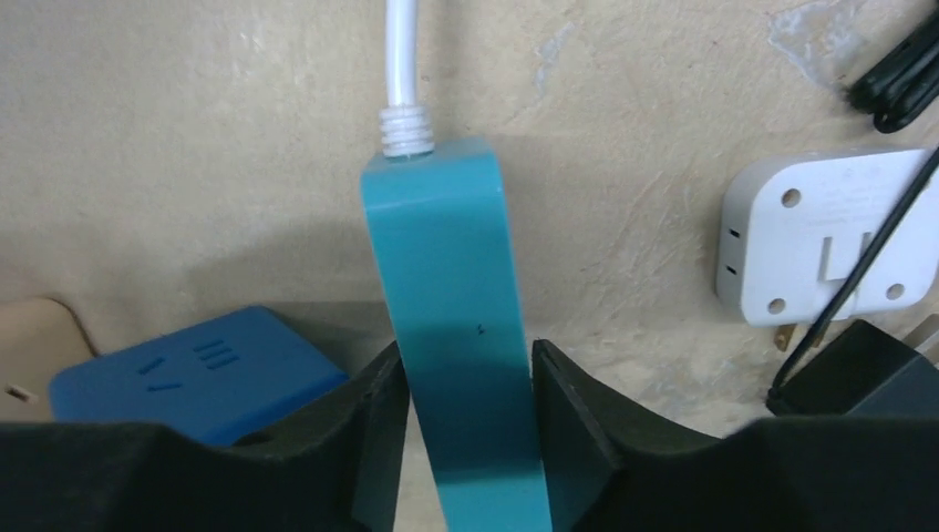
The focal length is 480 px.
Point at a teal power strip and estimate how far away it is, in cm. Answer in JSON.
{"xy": [432, 194], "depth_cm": 10.3}
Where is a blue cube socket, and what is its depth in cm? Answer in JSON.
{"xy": [216, 379], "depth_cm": 12.1}
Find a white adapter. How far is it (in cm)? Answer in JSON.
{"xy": [809, 202], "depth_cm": 14.4}
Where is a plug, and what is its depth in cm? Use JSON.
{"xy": [43, 346], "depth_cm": 14.8}
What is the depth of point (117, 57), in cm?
13.2
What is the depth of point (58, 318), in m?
0.154
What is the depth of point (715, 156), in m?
0.153
